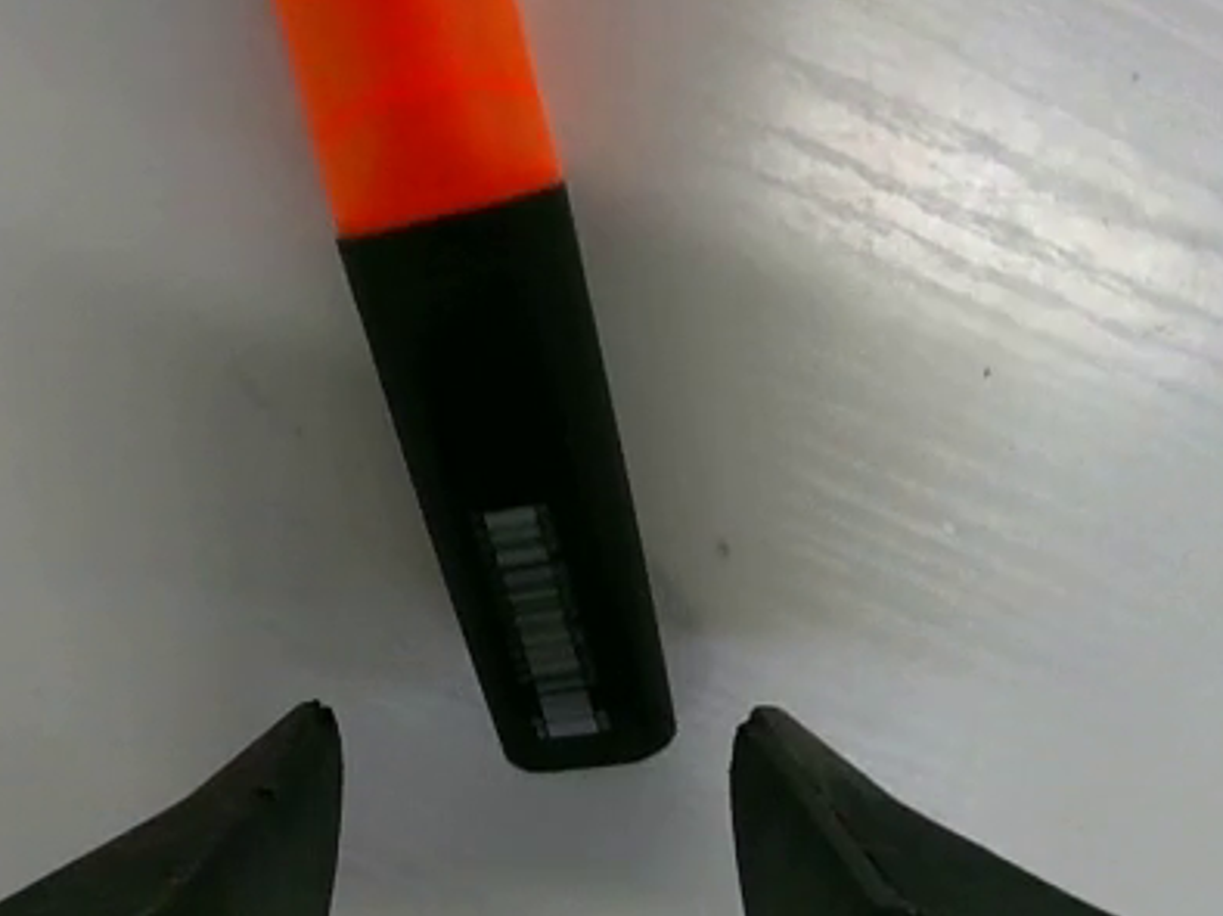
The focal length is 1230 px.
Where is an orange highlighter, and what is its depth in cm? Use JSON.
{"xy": [395, 1], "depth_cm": 12.3}
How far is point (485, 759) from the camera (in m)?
0.17
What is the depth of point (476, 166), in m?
0.13
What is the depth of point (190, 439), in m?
0.16
